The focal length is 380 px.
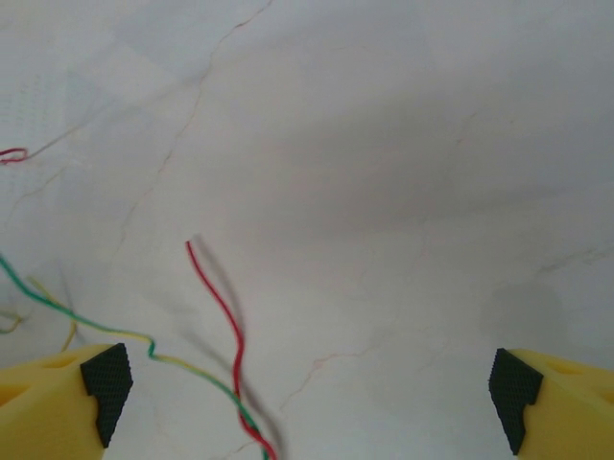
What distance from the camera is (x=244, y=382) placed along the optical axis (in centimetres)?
18.9

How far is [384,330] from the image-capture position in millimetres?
162

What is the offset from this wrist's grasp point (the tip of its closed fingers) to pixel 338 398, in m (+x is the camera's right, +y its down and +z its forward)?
(0.013, 0.041, 0.072)

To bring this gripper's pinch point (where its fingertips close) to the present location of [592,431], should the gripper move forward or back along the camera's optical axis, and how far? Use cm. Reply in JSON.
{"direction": "back", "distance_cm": 3.0}

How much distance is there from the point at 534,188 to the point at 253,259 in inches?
5.23

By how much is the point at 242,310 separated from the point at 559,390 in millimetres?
152

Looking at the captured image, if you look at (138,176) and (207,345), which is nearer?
(207,345)

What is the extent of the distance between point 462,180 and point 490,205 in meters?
0.015

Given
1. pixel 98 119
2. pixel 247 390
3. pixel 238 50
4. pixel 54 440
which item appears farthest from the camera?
pixel 98 119

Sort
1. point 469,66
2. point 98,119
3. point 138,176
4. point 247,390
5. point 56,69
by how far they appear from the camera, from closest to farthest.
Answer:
point 469,66 < point 247,390 < point 138,176 < point 98,119 < point 56,69

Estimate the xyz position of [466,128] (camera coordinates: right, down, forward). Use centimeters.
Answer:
(6.9, -4.3, 16.1)

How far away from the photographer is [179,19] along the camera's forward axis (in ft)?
0.895

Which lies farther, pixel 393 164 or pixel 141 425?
pixel 141 425

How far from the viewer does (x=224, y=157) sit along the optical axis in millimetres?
225

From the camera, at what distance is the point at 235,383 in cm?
19.1

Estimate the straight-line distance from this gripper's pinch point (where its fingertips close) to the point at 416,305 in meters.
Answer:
0.078

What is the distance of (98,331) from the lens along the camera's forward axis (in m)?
0.250

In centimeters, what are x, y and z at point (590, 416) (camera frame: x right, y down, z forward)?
(4.9, 3.2, 6.4)

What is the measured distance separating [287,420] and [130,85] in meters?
0.260

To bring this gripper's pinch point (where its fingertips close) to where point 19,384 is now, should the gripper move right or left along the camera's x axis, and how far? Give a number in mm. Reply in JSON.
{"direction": "left", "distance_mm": 56}

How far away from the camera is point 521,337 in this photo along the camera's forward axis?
0.451 ft

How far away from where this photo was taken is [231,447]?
186mm

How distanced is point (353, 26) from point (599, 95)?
0.118m

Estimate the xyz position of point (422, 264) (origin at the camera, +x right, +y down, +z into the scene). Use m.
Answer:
(0.050, 0.014, 0.159)

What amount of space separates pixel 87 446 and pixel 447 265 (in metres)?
0.133

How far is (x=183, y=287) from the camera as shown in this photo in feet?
0.725

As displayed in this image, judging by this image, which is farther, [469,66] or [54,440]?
[469,66]
